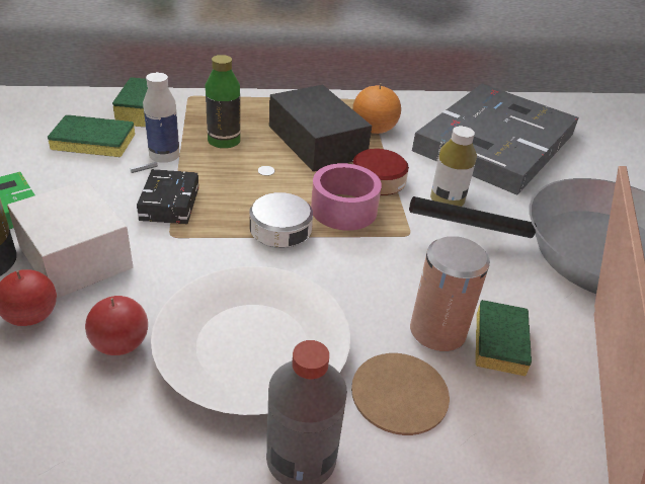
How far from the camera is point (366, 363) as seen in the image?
2.287 feet

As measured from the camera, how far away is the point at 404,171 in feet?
3.106

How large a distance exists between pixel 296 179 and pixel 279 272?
23.8cm

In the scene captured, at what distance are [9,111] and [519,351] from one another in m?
0.893

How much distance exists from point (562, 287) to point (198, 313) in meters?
0.463

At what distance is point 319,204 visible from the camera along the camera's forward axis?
34.46 inches

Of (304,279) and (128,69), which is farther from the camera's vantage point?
(128,69)

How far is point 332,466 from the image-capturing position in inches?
23.02

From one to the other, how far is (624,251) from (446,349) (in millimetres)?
216

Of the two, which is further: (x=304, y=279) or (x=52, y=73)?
(x=52, y=73)

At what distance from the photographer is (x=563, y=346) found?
2.437ft

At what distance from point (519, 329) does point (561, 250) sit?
0.204 m

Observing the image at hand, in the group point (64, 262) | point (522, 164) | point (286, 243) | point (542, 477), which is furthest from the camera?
point (522, 164)

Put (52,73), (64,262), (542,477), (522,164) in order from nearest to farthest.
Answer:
(542,477), (64,262), (522,164), (52,73)

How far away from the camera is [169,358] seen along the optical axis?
0.664 metres

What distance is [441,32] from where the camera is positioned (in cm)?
131.8

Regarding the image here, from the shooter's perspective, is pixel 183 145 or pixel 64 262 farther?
pixel 183 145

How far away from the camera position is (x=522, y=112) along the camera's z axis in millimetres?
1119

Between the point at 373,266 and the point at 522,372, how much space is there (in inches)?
9.04

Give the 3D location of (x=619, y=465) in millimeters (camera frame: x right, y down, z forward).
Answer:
(263, 198, 563)

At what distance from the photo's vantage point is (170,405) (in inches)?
25.23

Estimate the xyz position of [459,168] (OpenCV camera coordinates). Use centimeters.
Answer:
(19.3, -10.4, 89.8)

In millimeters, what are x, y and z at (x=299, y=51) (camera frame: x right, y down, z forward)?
(-48, -392, 1306)
